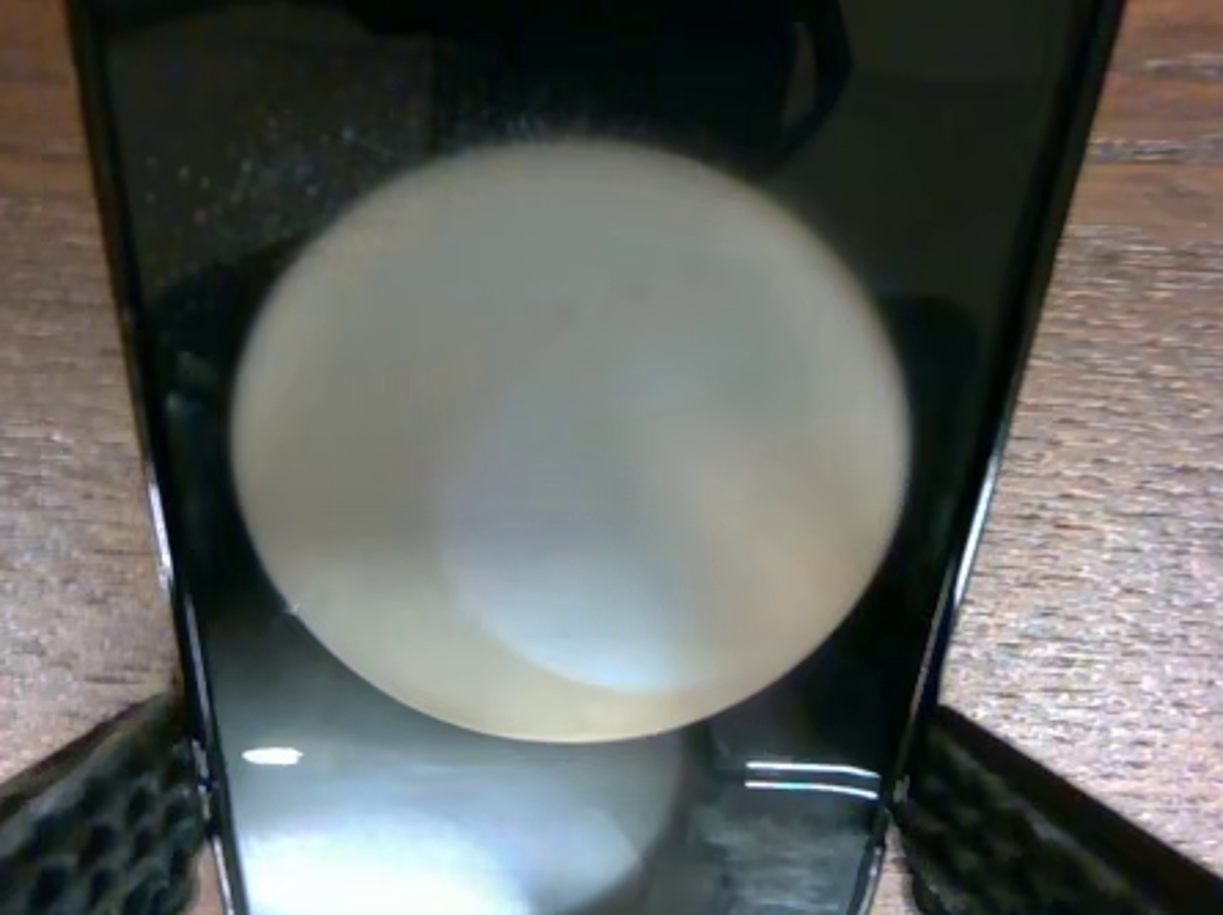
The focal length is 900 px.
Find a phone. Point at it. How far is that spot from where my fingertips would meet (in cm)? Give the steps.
Where the fingertips would meet: at (561, 746), depth ≈ 9.5 cm
Phone: at (872, 67), depth ≈ 6.3 cm
Forward = object depth − fingertip depth = 6.3 − 9.5 = -3.2 cm
Right of the fingertips ≈ 2.3 cm
Down from the fingertips ≈ -6.0 cm
Distance = √(forward² + right² + down²) = √((-3.2)² + 2.3² + (-6.0)²) = 7.2 cm
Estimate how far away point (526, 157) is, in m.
0.064
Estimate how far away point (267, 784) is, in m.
0.092
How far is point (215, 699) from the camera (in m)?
0.087
